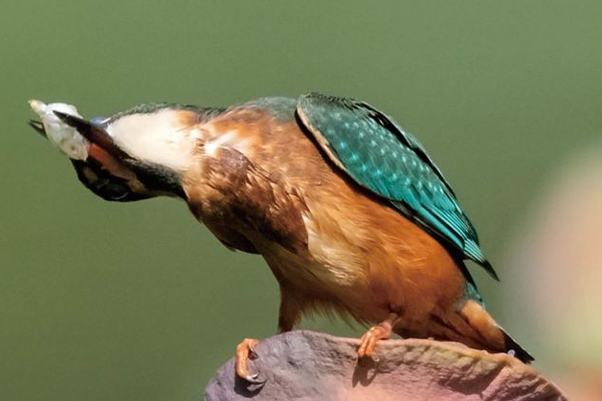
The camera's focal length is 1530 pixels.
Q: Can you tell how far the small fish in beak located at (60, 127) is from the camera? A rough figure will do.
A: About 39 centimeters from the camera.
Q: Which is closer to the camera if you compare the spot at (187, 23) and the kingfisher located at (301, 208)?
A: Looks like the kingfisher located at (301, 208).
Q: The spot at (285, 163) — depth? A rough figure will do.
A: It's roughly 39 centimeters from the lens.
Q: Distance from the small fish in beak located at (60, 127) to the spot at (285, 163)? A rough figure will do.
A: I get 6 centimeters.
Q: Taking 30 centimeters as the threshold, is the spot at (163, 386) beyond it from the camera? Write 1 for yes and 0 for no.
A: 1
